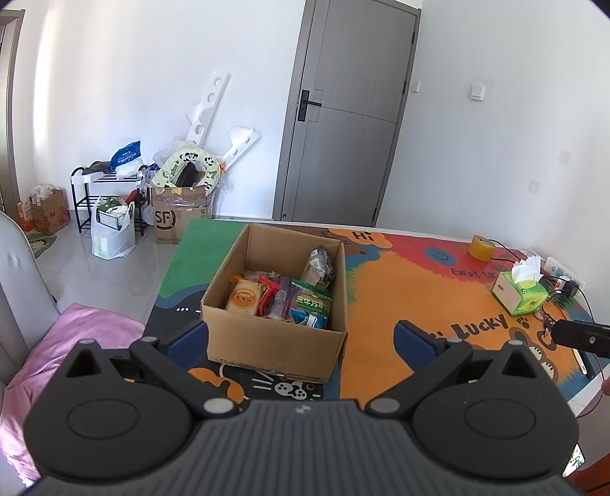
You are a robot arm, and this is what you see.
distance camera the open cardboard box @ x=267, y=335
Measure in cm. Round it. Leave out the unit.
28
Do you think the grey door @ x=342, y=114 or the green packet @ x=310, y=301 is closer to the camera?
green packet
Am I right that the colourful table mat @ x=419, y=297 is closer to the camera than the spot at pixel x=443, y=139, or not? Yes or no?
Yes.
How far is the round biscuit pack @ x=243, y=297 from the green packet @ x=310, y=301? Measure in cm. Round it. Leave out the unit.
9
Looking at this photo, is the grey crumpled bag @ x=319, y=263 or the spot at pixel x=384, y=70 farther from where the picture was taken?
spot at pixel x=384, y=70
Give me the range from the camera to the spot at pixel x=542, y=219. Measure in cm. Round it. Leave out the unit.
81
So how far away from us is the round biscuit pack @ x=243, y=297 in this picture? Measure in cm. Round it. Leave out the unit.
34
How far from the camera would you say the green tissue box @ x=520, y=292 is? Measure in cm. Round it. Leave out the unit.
48
